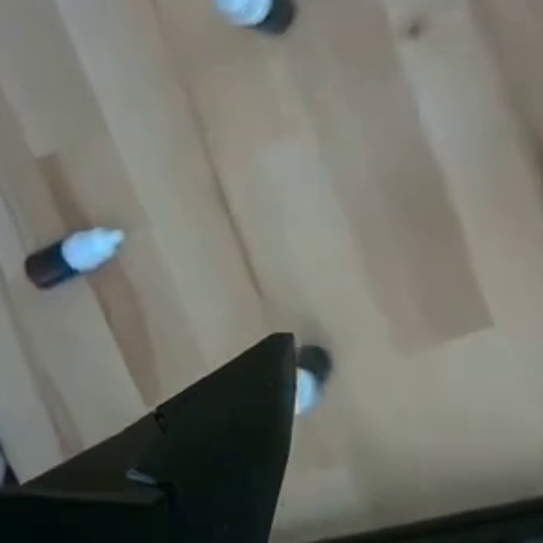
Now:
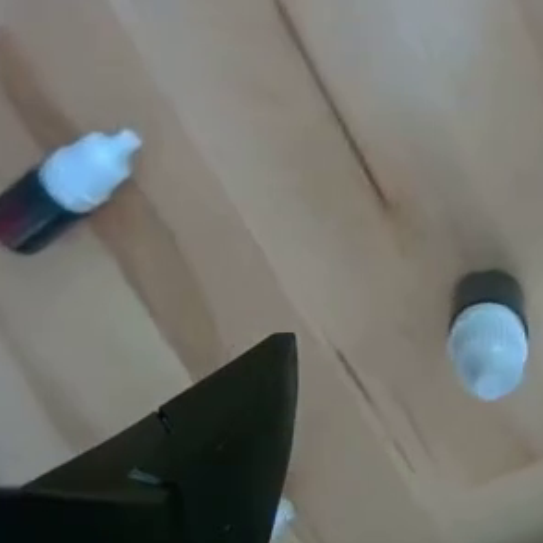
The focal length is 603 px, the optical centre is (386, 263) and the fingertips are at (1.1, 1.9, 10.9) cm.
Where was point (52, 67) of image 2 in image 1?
[81, 183]
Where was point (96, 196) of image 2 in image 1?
[93, 264]
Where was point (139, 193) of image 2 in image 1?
[119, 266]
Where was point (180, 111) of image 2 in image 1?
[151, 224]
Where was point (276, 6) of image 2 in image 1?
[214, 179]
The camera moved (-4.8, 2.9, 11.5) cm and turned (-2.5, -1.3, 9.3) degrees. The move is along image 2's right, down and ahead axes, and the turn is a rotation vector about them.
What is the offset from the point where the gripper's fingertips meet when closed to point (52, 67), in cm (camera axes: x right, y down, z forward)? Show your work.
Match in image 1: (81, 183)
Lens distortion: small
With the camera's turn undone = (81, 183) rotated by (2.5, 1.3, -9.3) degrees = (86, 206)
Shift in y = 206 - 67 = 139 px
Pixels from centre = 206 - 263 = -57 px
Depth = (focal length * move down - pixels from centre * move ahead) / shift = (603 * 2.9 - (-57) * 11.5) / 139 = (1748.7 - (-655.5)) / 139 = 2404.2 / 139 = 17.3 cm
Right of the camera = (x - centre x) * depth / focal length = (52 - 386) * 17.3 / 603 = -9.6 cm
Down from the camera = (y - centre y) * depth / focal length = (67 - 263) * 17.3 / 603 = -5.6 cm
Offset = (right, down, depth) - fingertips = (-9.6, -5.6, 17.3) - (1.1, 1.9, 10.9) = (-10.7, -7.5, 6.4) cm
Between the fingers? no
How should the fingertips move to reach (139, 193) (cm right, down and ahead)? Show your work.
Match in image 1: (119, 266)
Lens distortion: small
With the camera's turn undone = (119, 266) rotated by (2.5, 1.3, -9.3) degrees = (137, 281)
Shift in y = 281 - 193 = 88 px
Pixels from centre = 281 - 263 = 18 px
Depth = (focal length * move down - pixels from centre * move ahead) / shift = (603 * 2.9 - 18 * 11.5) / 88 = (1748.7 - 207) / 88 = 1541.7 / 88 = 17.5 cm
Right of the camera = (x - centre x) * depth / focal length = (139 - 386) * 17.5 / 603 = -7.2 cm
Down from the camera = (y - centre y) * depth / focal length = (193 - 263) * 17.5 / 603 = -2.0 cm
Offset = (right, down, depth) - fingertips = (-7.2, -2.0, 17.5) - (1.1, 1.9, 10.9) = (-8.3, -3.9, 6.6) cm
Between the fingers? no
